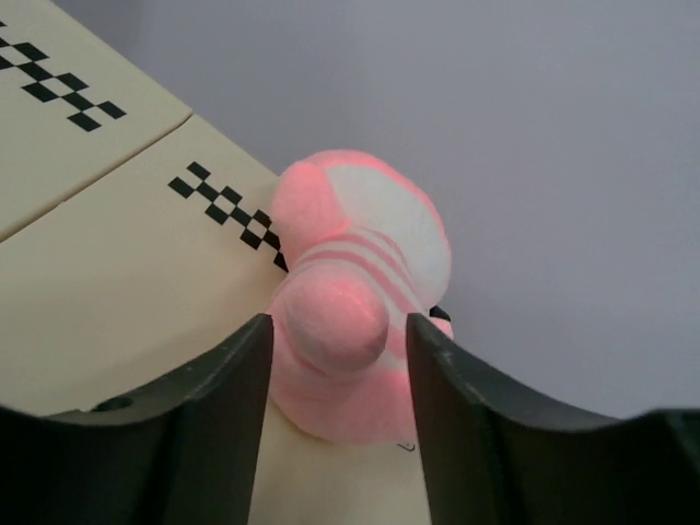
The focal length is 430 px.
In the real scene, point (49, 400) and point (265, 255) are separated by 0.133 metres, point to point.
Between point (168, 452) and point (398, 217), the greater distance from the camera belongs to point (398, 217).
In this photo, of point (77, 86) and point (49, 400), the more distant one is point (77, 86).
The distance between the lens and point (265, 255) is 0.249 metres.
